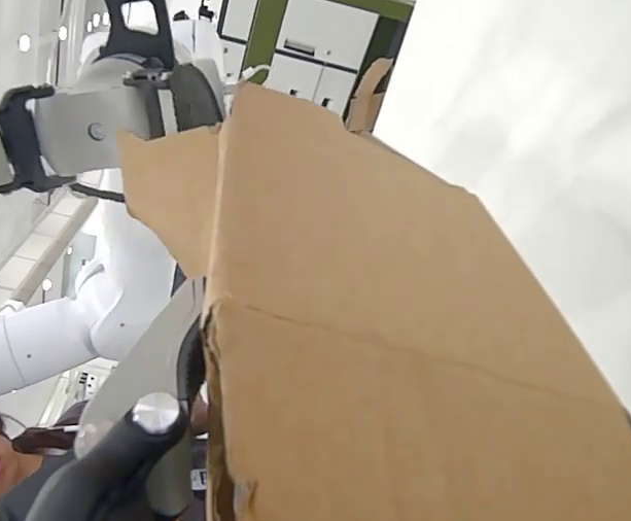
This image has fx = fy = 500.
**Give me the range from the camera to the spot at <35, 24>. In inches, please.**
233.4

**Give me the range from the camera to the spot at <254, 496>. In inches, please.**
2.4

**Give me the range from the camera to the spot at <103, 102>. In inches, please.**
8.2

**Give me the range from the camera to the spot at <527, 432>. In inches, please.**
3.1

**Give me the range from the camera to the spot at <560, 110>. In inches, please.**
13.0

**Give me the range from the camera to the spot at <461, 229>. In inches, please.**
5.0

